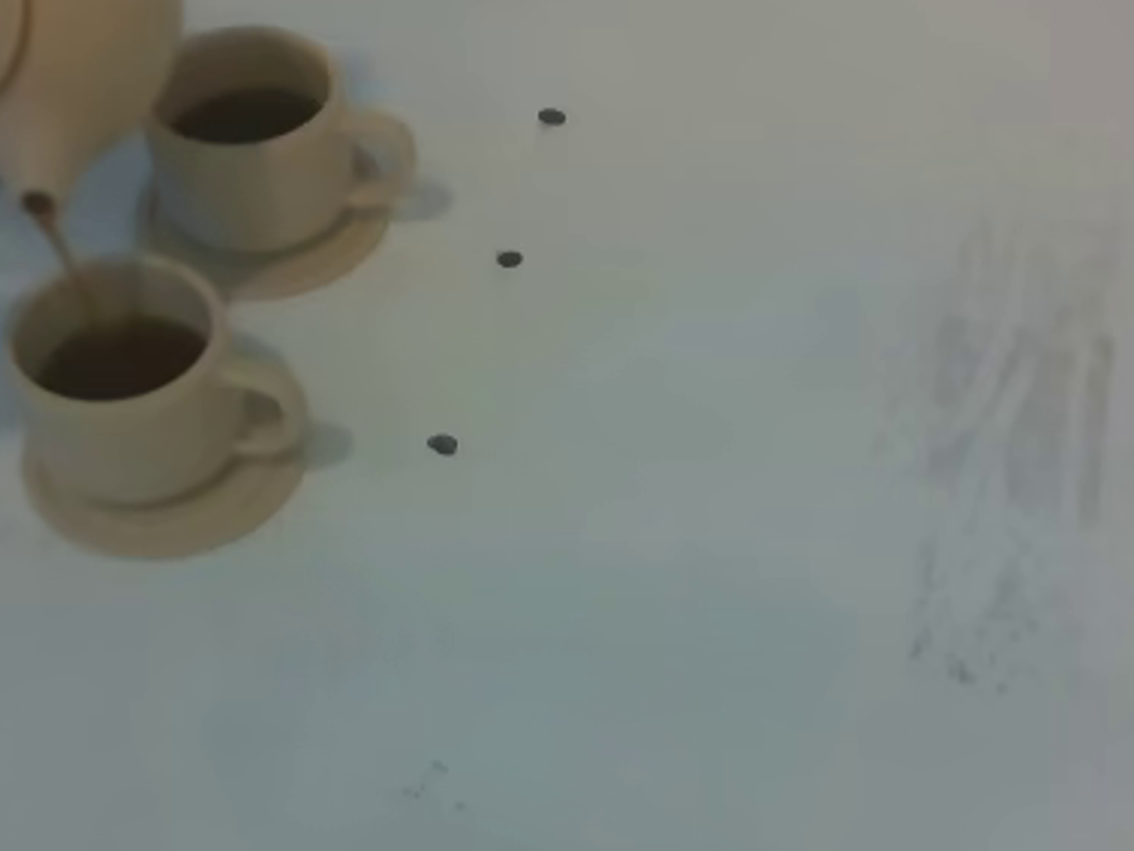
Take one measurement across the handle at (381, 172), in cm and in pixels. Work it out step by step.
Physical size ~ 2.8 cm
Opposite edges: (379, 111), (383, 207)
Size in pixels = sqrt((383 - 379)**2 + (207 - 111)**2) = 96 px
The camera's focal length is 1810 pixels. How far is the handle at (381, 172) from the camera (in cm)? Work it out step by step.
Distance from the camera = focal length * physical size / size in pixels = 1810 * 2.8 / 96 = 52.8 cm
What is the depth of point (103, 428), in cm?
43.5
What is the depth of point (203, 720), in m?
0.432
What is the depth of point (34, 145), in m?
0.396
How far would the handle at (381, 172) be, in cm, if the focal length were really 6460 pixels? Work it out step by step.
Distance from the camera = focal length * physical size / size in pixels = 6460 * 2.8 / 96 = 188.4 cm
